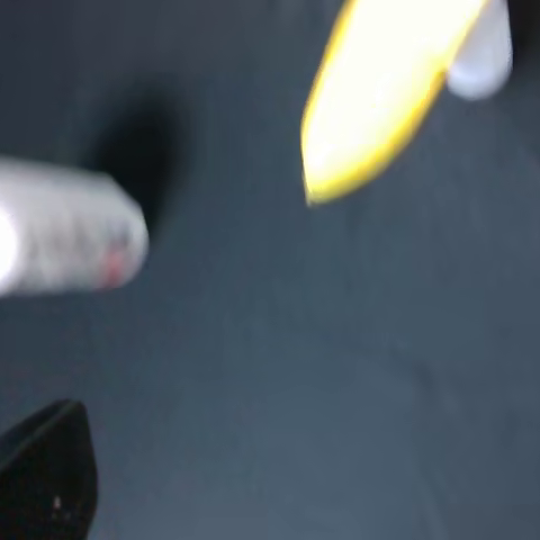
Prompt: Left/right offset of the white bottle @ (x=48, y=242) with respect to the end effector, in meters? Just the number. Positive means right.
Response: -0.145

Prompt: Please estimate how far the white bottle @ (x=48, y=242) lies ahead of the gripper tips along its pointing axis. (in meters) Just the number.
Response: 0.208

